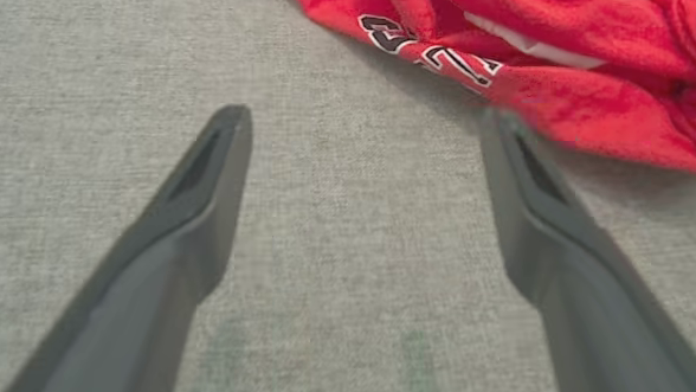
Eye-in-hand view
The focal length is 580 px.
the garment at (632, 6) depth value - 167 mm
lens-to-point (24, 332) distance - 143 mm
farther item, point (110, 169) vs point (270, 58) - point (270, 58)
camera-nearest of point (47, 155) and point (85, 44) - point (47, 155)
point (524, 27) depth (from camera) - 175 mm
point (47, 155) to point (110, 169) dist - 19 mm
